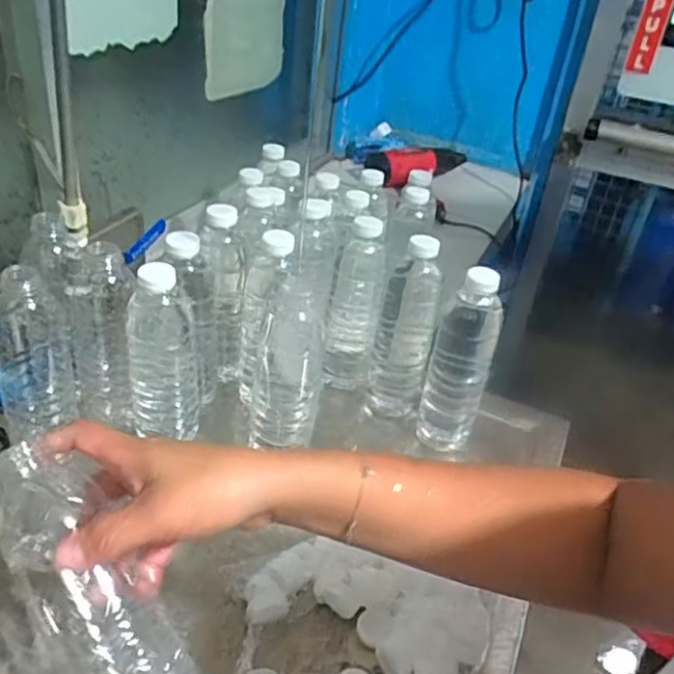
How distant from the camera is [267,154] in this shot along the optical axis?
0.91 m

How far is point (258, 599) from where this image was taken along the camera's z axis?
524mm

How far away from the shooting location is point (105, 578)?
35.2 centimetres

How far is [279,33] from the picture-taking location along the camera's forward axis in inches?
43.72

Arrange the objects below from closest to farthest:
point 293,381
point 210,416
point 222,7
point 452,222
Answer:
point 293,381 < point 210,416 < point 222,7 < point 452,222

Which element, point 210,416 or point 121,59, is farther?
point 121,59

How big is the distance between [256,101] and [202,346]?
62.5 cm

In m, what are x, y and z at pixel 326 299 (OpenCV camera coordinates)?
(-0.012, -0.042, 0.736)

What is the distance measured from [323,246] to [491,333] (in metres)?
0.21

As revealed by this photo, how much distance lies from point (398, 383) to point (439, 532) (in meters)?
0.37

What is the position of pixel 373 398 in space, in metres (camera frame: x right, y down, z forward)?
(0.043, 0.073, 0.769)

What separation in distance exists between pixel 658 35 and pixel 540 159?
0.31 m

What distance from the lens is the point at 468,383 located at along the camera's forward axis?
683mm

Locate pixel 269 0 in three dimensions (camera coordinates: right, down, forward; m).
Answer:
(-0.108, -0.537, 1.043)

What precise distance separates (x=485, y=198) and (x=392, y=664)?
3.713 ft

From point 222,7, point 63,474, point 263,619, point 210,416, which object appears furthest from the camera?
point 222,7

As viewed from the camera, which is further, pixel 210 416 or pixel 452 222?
pixel 452 222

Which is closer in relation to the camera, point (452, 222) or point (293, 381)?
point (293, 381)

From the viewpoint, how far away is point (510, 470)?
40.8cm

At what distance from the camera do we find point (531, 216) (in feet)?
4.89

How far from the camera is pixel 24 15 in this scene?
2.297ft

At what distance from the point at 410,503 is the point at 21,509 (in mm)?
220

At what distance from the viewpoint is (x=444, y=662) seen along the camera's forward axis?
1.588ft
